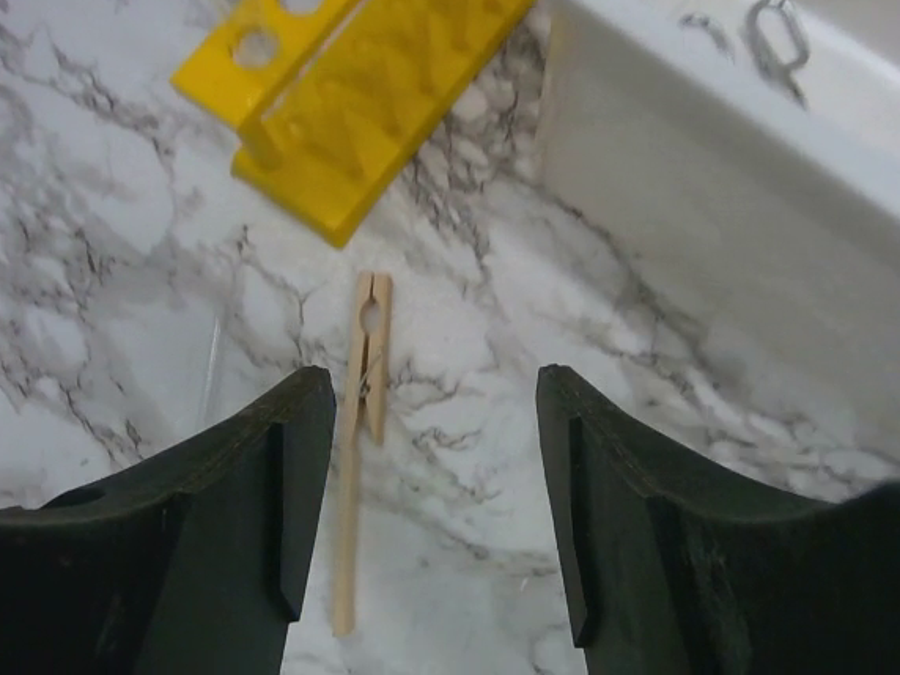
In this view, are the fingertips located to the right of the yellow holed rack at [364, 76]? Reply YES or NO.
YES.
is the yellow holed rack at [364, 76] closer to the camera than the white tub at [800, 230] or farther? one word please
farther
Horizontal direction for moving the white tub at [800, 230] to the yellow holed rack at [364, 76]? (left/right)
left
To drag the yellow holed rack at [364, 76] across to the white tub at [800, 230], does it go up or down in the image?
down
